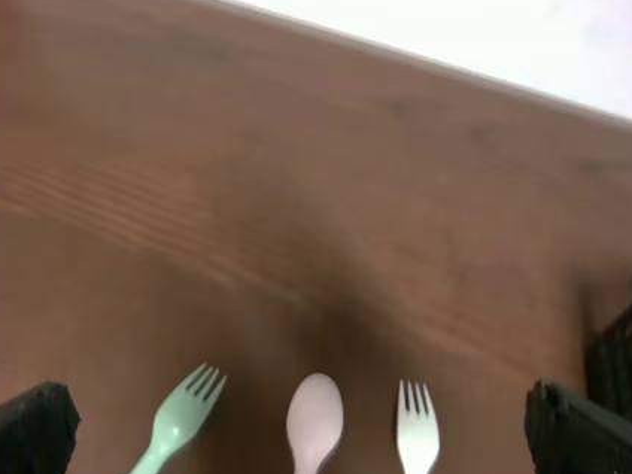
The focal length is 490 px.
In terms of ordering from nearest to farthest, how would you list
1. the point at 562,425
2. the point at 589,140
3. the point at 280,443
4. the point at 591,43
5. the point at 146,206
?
the point at 562,425 → the point at 280,443 → the point at 146,206 → the point at 591,43 → the point at 589,140

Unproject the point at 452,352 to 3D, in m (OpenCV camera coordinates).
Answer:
(0.094, 0.080, 0.340)

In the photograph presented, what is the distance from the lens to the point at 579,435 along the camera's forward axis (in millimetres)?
79

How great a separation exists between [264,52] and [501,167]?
27.0cm

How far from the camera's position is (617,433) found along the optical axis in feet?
0.236

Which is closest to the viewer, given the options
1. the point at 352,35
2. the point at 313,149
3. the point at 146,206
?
the point at 146,206

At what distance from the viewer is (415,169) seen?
44.5 cm

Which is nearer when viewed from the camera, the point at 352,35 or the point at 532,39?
the point at 532,39

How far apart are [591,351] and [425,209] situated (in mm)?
161

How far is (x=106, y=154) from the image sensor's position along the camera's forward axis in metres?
0.394

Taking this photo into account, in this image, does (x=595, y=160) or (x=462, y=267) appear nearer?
(x=462, y=267)

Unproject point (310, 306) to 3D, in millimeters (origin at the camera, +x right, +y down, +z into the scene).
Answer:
(-4, 49, 343)

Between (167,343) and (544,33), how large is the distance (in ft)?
1.490

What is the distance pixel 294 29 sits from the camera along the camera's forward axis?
0.554 meters

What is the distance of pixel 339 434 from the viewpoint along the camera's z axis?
0.287m

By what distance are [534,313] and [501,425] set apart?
9.6 cm

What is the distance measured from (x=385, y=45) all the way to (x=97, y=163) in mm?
345

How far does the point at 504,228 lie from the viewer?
16.52 inches

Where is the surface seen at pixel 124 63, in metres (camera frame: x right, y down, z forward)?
(-0.189, -0.171, 0.469)

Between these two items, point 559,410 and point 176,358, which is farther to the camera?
point 176,358

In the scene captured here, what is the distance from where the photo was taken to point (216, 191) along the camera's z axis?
390mm

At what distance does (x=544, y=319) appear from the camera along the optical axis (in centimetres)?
37.0

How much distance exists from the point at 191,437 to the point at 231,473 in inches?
1.20
